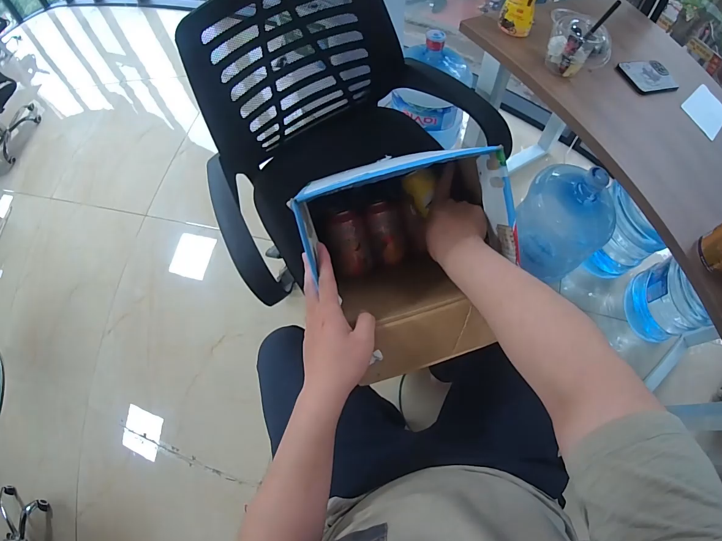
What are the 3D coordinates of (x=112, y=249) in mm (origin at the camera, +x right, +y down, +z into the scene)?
(-1029, -98, 1307)

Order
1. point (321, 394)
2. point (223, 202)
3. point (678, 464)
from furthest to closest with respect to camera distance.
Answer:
point (223, 202)
point (321, 394)
point (678, 464)

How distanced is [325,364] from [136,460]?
46.85 inches

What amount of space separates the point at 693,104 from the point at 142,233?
1799 millimetres

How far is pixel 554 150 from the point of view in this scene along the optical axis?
4.188 feet

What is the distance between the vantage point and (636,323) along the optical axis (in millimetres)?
1038

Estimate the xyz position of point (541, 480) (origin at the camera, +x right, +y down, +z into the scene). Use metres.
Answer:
(0.239, 0.282, 0.406)

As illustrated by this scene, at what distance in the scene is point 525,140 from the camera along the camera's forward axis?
1344mm

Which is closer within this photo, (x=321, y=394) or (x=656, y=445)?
(x=656, y=445)

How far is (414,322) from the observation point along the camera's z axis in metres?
0.458

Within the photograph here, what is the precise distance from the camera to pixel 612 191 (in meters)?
0.862

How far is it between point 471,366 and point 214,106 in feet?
2.166

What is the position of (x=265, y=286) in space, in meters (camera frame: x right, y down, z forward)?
(-0.172, 0.028, 0.665)

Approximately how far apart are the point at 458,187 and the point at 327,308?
28.8 centimetres

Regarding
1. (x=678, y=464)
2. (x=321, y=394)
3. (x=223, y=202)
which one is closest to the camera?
(x=678, y=464)

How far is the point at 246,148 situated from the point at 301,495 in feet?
2.190

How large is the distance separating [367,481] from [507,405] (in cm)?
23.5

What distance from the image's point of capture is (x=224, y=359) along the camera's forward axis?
3.789ft

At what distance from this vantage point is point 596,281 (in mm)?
1136

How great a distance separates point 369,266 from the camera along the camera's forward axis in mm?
639

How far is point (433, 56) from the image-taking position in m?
0.985
